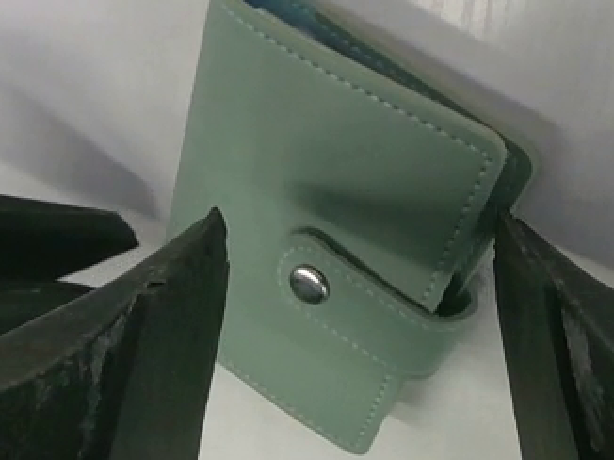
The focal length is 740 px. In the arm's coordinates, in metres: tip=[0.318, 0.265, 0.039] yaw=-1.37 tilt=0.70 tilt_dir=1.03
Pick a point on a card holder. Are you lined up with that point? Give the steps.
Card holder: pixel (360, 189)
Going straight down, the gripper lands at: (374, 221)
Gap right in the image ~ -0.004 m
Gap up in the image ~ 0.007 m
Image right, in the arm's axes = (cos(yaw), sin(yaw)) = (cos(-1.37), sin(-1.37)) = (0.199, -0.980)
Image up, in the arm's axes = (-sin(yaw), cos(yaw)) = (0.980, 0.199)
Move = gap right * image right + gap up * image up = -0.004 * (0.199, -0.980) + 0.007 * (0.980, 0.199) = (0.006, 0.005) m
Goal = tip + move = (0.318, 0.265) + (0.006, 0.005) = (0.324, 0.270) m
Length of the move = sqrt(0.006**2 + 0.005**2) = 0.008 m
Lined up (within 0.02 m)? 0.008 < 0.02, so yes
